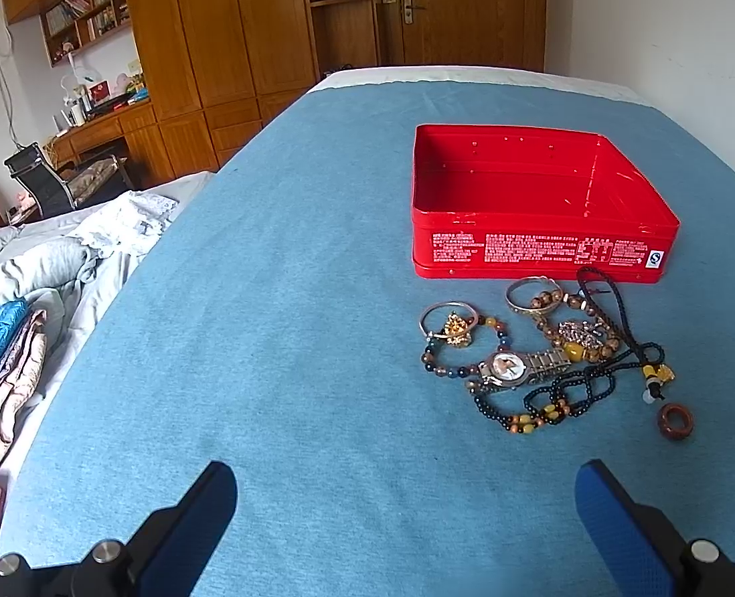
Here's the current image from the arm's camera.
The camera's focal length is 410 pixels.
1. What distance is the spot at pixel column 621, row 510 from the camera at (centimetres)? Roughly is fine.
About 7 centimetres.
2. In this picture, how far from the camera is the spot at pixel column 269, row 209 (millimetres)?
About 485 millimetres.
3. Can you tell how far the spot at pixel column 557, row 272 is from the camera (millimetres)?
About 325 millimetres.
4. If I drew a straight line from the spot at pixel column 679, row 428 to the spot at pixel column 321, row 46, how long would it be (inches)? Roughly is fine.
About 90 inches.
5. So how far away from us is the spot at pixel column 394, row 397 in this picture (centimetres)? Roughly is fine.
About 26 centimetres.
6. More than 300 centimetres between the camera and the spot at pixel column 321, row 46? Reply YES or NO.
NO.
